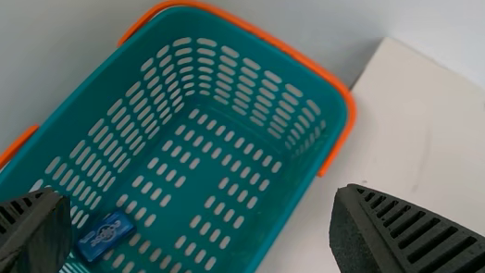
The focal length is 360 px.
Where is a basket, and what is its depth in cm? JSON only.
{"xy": [202, 130], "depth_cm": 59.3}
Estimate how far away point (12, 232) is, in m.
0.091
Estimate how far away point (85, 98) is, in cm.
40.3
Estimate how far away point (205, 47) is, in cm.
50.5
